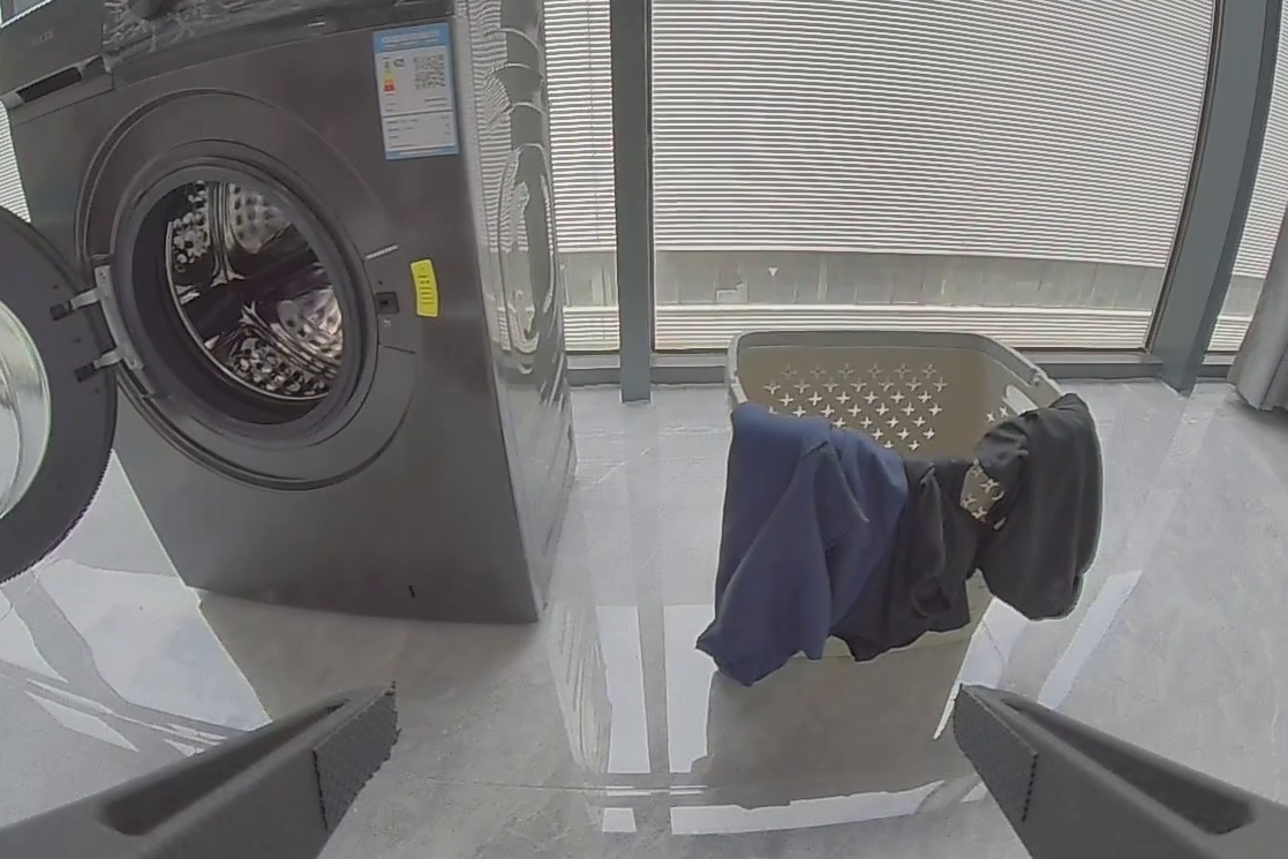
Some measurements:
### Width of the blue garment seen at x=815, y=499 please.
It measures about 160 mm.

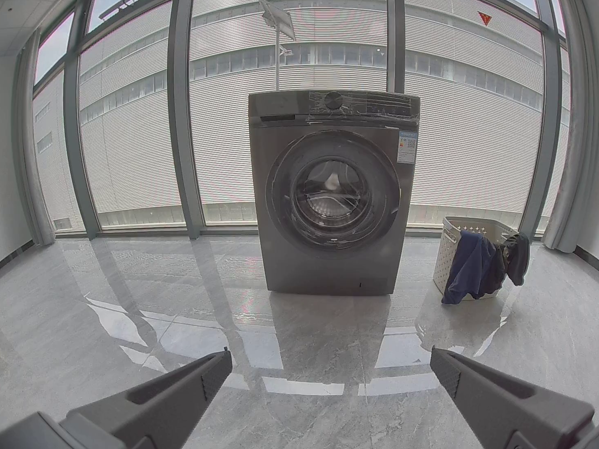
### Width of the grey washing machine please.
It measures about 578 mm.

